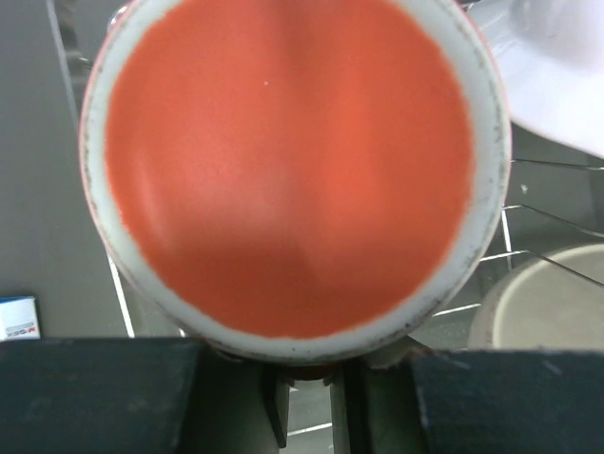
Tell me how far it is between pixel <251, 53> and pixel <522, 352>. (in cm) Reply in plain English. Pixel <522, 352> lies at a distance from pixel <251, 53> of about 6.5cm.
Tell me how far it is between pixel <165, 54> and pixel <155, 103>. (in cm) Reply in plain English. Pixel <155, 103> lies at a distance from pixel <165, 54> of about 1.0cm.
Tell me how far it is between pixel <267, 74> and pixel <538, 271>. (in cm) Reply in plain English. Pixel <538, 271> lies at a distance from pixel <267, 74> of about 21.9cm.
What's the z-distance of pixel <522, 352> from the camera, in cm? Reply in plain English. From where the picture was taken, pixel <522, 352> is about 3.3cm away.
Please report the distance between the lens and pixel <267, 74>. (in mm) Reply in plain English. The range from the camera to pixel <267, 74> is 70mm.
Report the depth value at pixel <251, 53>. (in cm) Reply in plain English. In this image, the depth of pixel <251, 53> is roughly 7.1cm.
